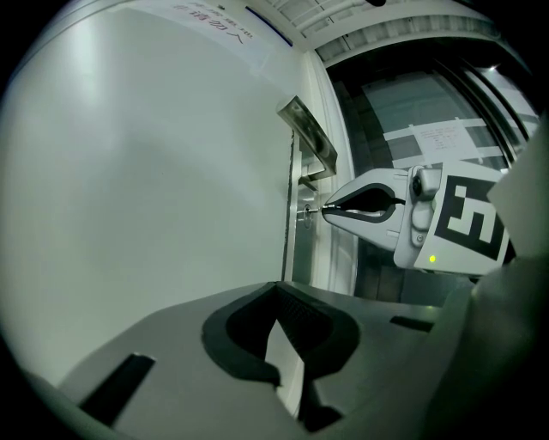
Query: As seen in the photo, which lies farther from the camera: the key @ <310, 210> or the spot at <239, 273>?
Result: The key @ <310, 210>
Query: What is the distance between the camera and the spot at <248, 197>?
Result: 13.8 cm
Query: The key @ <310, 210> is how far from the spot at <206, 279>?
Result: 17.4 cm
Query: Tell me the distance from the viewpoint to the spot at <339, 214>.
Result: 15.5 cm
